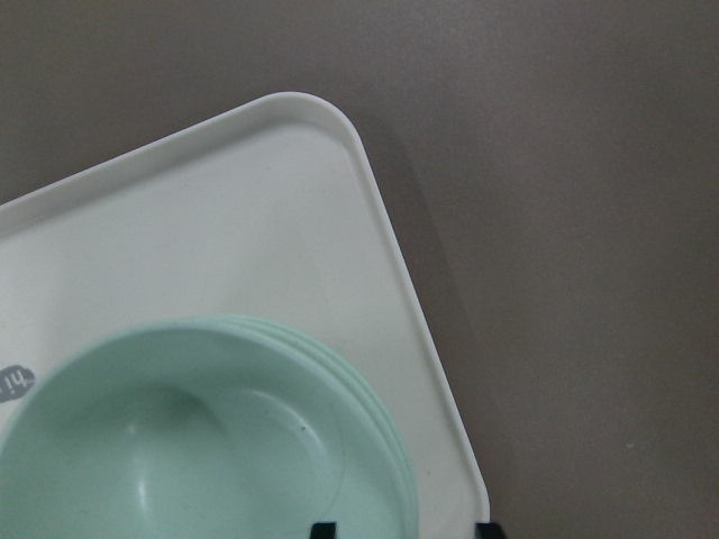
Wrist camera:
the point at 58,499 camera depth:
18.8 centimeters
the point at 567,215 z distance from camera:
22.0 centimeters
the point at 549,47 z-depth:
22.2 centimeters
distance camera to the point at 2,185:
25.5 centimeters
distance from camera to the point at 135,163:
23.9 centimeters
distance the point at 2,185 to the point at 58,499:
15.7 centimeters
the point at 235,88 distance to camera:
24.0 centimeters
